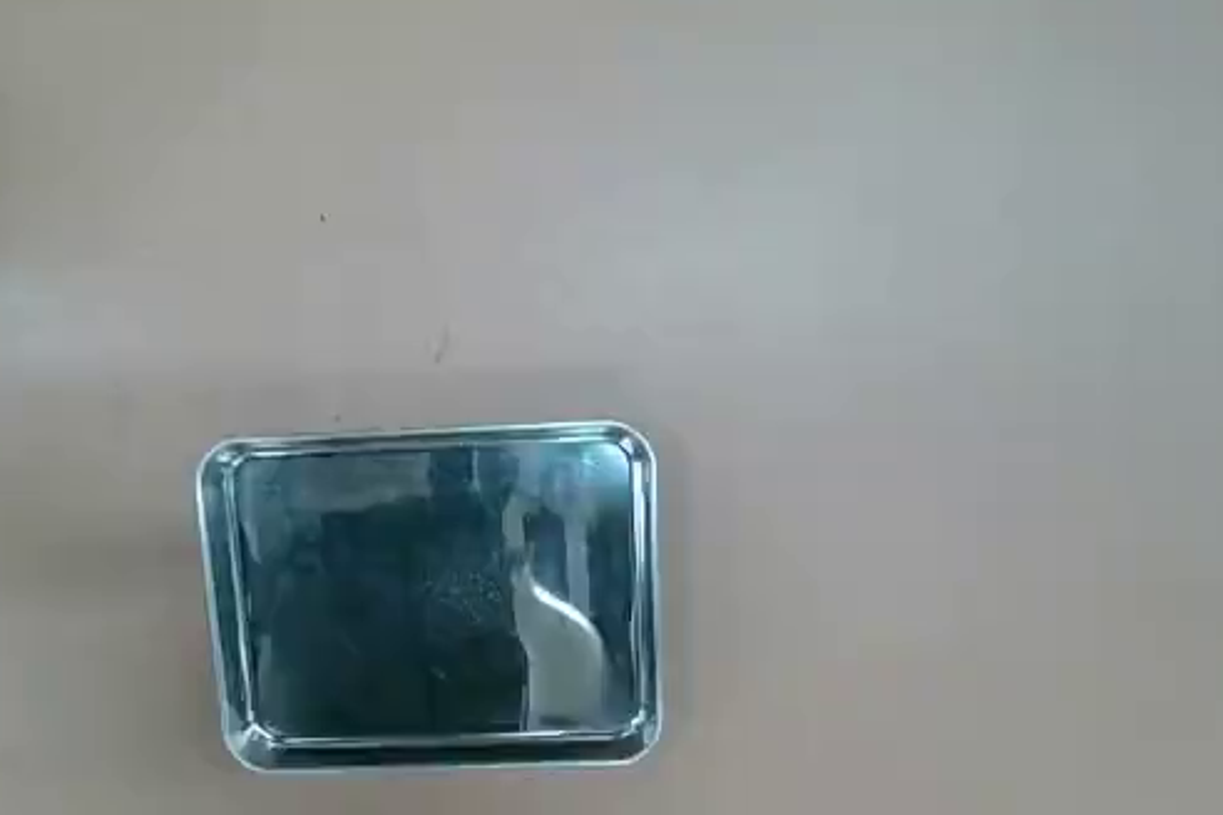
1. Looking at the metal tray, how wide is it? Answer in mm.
To fit around the metal tray, the fingers should spread 268 millimeters.
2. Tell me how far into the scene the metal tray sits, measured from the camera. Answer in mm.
Measured from the camera, the metal tray is 578 millimeters away.
